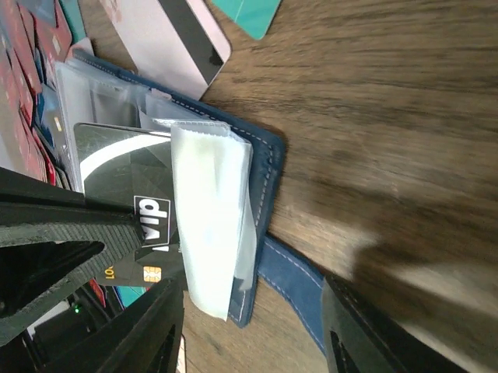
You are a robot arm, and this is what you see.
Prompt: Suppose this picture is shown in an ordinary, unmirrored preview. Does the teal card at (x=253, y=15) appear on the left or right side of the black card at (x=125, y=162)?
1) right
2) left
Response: 1) right

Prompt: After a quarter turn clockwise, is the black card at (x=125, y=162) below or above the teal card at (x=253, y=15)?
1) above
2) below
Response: 1) above

